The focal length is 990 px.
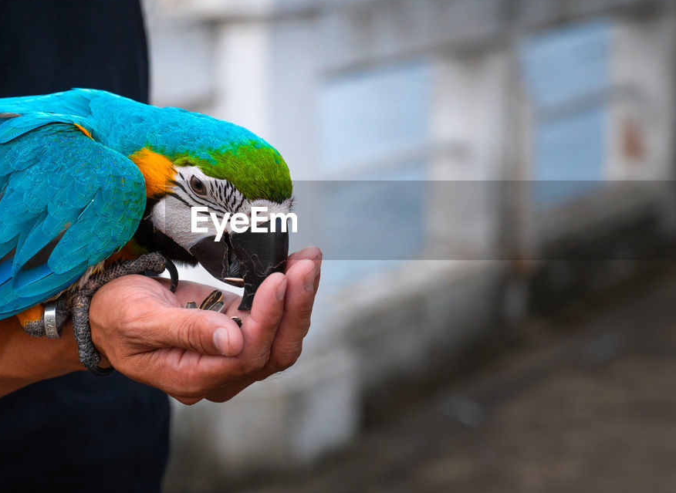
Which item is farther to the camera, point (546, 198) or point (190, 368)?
point (546, 198)

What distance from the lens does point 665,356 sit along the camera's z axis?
168 inches

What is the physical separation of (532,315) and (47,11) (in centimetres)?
362

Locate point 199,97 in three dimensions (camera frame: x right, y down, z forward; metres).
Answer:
(-0.40, -0.43, 2.83)

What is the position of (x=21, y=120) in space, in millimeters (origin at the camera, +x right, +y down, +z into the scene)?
(-305, -121, 940)

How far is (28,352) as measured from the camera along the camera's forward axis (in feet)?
3.08

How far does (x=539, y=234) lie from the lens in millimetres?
4466

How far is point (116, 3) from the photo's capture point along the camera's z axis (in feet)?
3.95

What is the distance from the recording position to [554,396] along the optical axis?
3942 millimetres

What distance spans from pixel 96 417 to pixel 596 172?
21.1 feet

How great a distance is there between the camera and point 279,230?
93cm

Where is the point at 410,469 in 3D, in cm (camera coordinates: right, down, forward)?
(25, 77, 344)

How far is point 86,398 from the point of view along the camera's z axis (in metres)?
1.19

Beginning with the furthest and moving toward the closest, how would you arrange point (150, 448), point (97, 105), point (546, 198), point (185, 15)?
point (546, 198) > point (185, 15) > point (150, 448) > point (97, 105)

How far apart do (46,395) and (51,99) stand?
0.37 m

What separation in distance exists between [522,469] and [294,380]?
89cm

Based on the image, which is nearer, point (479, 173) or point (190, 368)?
point (190, 368)

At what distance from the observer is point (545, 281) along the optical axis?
4500mm

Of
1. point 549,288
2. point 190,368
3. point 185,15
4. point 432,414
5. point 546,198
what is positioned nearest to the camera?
point 190,368

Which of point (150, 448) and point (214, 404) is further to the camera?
point (214, 404)

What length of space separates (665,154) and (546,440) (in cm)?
212

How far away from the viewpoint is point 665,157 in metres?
5.12

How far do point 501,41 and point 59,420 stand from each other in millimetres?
3146
